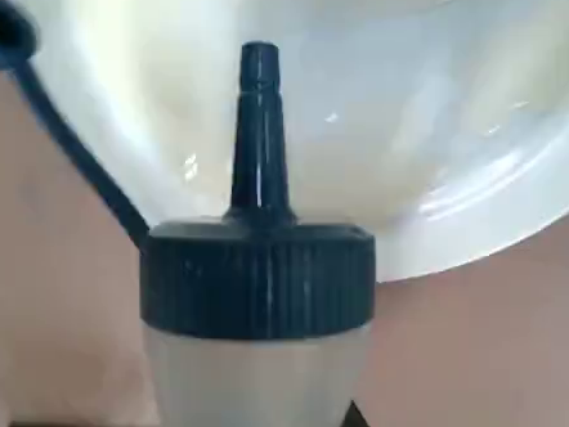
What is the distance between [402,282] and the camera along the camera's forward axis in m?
0.242

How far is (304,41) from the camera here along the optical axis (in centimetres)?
15.6

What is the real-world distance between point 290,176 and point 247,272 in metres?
0.110

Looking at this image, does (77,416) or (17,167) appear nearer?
(17,167)

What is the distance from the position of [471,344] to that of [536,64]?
0.181 meters

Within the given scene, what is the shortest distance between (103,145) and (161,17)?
0.049m

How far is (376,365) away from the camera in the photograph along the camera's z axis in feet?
1.002

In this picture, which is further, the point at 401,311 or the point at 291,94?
the point at 401,311

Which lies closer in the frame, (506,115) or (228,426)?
(228,426)

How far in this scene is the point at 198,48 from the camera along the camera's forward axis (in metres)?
0.159

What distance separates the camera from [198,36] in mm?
156

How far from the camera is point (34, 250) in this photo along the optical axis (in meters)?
0.239

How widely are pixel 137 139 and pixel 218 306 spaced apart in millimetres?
109

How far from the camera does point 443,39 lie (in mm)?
151

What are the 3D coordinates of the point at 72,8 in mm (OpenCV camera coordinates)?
(-59, -58, 147)

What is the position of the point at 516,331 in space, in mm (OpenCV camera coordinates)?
(131, 66, 269)

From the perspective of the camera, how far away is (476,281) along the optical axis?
0.239m

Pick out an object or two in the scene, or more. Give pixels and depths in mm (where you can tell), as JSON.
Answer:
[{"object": "transparent sauce bottle", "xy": [256, 401]}, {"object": "white IKEA plate", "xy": [510, 90], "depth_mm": 159}]
